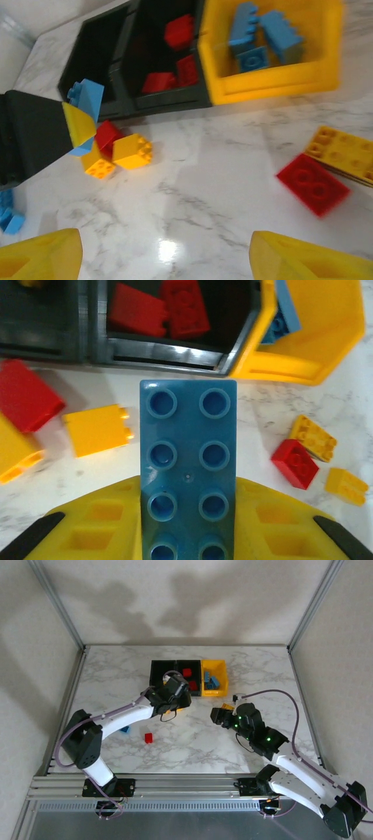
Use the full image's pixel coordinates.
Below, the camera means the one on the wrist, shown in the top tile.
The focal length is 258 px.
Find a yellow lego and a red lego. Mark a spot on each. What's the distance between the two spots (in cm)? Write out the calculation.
Yellow lego: at (340, 149), depth ≈ 21.3 cm
Red lego: at (313, 182), depth ≈ 21.4 cm
Difference across the image ≈ 3.5 cm
Depth difference = 21.4 - 21.3 = 0.1 cm
Distance = √(difference across the image² + depth difference²) = √(3.5² + 0.1²) = 3.5 cm
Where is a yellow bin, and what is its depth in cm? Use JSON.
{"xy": [269, 83], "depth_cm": 25.6}
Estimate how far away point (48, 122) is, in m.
0.17
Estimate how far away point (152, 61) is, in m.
0.39
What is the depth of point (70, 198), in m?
0.39
